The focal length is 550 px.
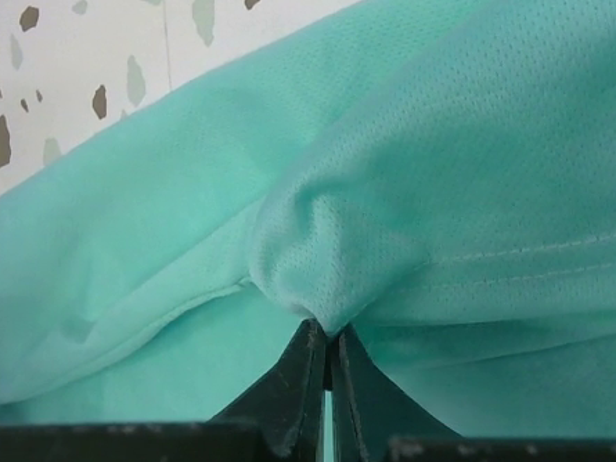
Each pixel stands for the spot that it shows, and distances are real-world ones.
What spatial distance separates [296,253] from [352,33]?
0.060 m

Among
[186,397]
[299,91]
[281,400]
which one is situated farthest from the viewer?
[186,397]

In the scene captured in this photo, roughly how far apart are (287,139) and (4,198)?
153mm

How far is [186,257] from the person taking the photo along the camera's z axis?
0.185m

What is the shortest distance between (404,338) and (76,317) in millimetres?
152

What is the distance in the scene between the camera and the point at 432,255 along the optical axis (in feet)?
0.461

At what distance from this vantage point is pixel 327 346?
0.405ft

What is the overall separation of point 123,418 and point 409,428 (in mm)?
193

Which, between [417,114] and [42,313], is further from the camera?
[42,313]

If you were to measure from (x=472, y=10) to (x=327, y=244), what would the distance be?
66 mm

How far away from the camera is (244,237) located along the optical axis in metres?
0.169

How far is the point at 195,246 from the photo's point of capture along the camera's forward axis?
186mm

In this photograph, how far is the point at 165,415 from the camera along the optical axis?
221 mm

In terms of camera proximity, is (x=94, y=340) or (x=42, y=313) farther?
(x=42, y=313)

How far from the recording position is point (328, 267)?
13.4 centimetres

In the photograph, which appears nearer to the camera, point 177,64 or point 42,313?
point 177,64

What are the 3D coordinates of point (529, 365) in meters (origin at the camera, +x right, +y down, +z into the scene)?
(0.057, 0.035, 0.136)

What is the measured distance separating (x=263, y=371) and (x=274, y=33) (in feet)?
0.360

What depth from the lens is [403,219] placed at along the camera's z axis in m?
0.140

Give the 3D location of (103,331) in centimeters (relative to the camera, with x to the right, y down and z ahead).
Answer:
(-7.9, 3.9, 21.2)

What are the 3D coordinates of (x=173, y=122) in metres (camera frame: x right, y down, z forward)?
(-0.043, -0.035, 0.181)

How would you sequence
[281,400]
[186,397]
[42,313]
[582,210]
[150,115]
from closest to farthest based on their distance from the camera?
[281,400] → [582,210] → [150,115] → [186,397] → [42,313]

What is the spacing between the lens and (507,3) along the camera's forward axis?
121mm
